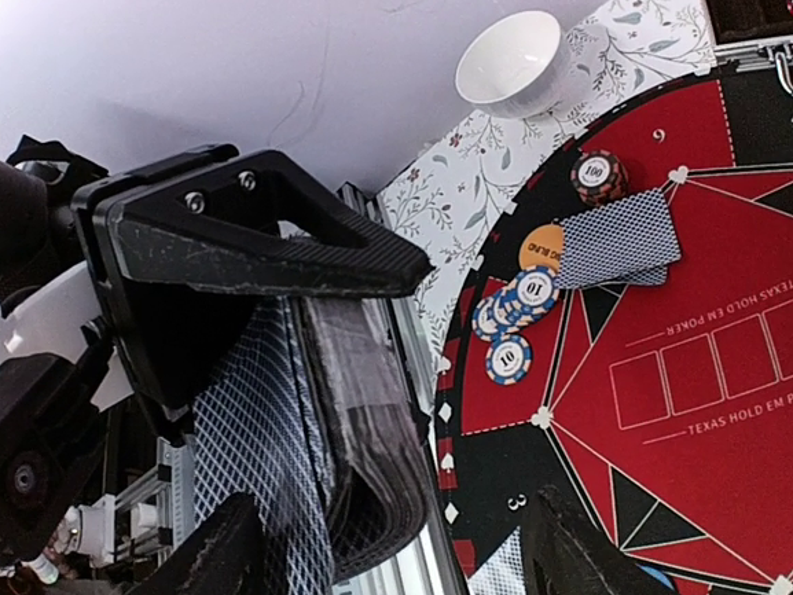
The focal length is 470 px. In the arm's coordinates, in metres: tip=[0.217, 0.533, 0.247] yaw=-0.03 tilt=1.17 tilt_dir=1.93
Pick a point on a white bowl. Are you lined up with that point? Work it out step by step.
White bowl: at (513, 68)
Going straight down, the gripper lands at: (391, 514)
Error right in the image ≈ 0.005 m
Error up in the image ≈ 0.398 m
Image right, in the arm's axes = (cos(yaw), sin(yaw)) = (cos(-0.03), sin(-0.03)) = (1.000, -0.030)
Image up, in the arm's axes = (-sin(yaw), cos(yaw)) = (0.030, 1.000)
Move = error right · image right + error up · image up = 0.005 · (1.000, -0.030) + 0.398 · (0.030, 1.000) = (0.017, 0.398) m
Target = tip + move = (0.217, 0.533) + (0.017, 0.398) = (0.234, 0.931) m
Distance to move = √(0.017² + 0.398²) = 0.398 m
Lined up (within 0.02 m)? 0.398 ≥ 0.02, so no
